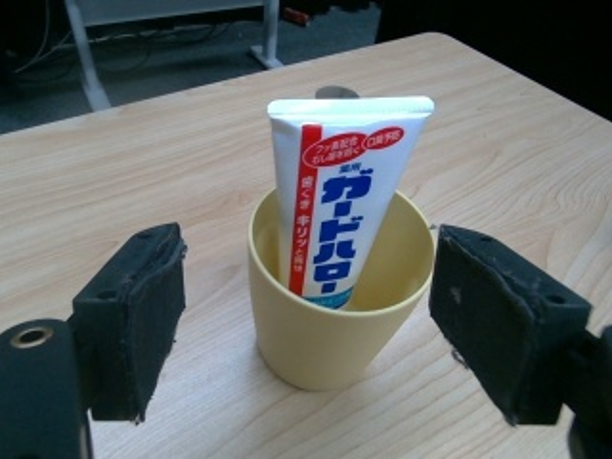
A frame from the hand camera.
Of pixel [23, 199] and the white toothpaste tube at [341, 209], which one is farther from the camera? Pixel [23, 199]
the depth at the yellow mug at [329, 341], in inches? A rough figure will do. ~7 inches
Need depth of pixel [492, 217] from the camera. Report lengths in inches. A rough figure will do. ~14 inches
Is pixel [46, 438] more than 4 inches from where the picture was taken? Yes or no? No
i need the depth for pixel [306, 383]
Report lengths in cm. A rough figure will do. ~23 centimetres
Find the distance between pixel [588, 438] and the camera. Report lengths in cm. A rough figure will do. ~7 centimetres
